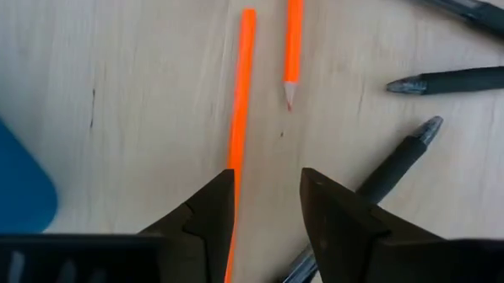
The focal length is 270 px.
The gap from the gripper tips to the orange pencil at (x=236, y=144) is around 3.2 cm.
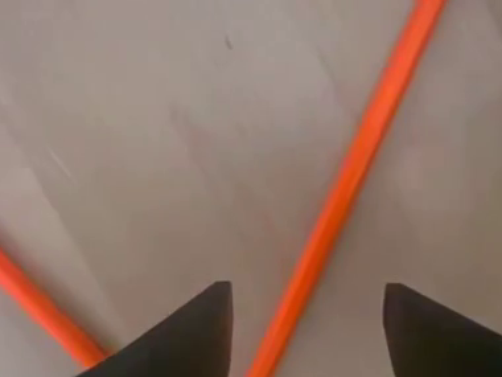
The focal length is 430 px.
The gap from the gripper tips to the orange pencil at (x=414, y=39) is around 8.0 cm.
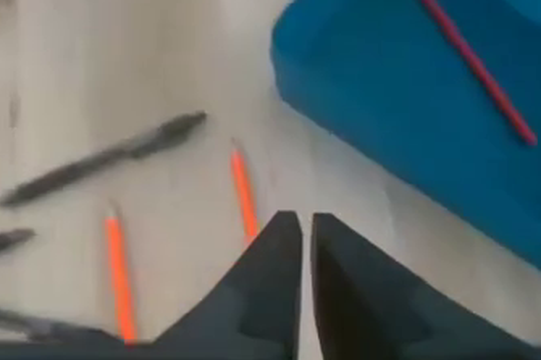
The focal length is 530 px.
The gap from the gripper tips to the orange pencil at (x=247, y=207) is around 22.7 cm.
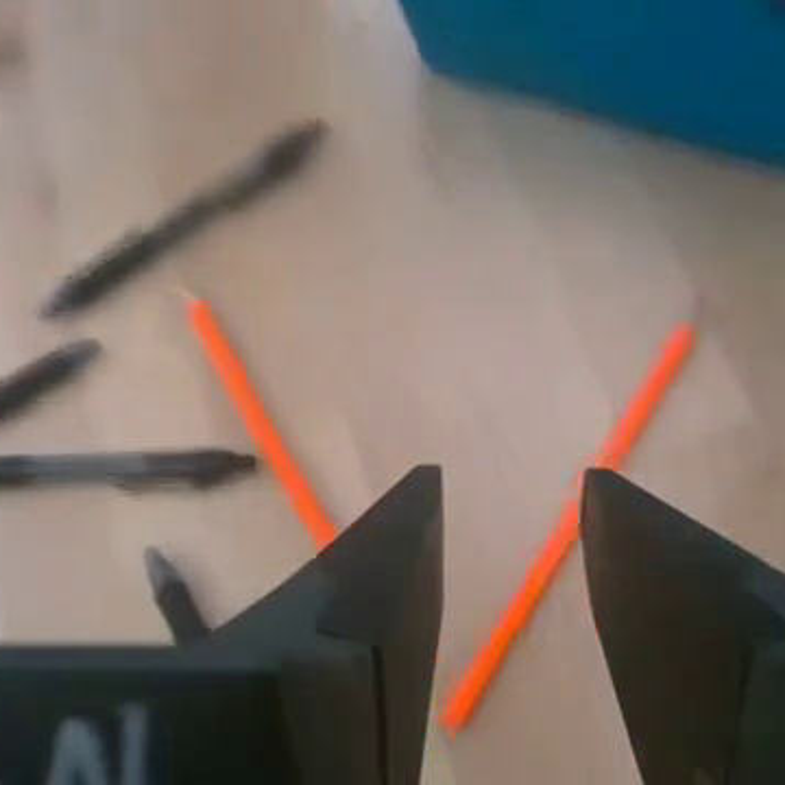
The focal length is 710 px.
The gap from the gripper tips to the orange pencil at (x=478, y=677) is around 14.3 cm.
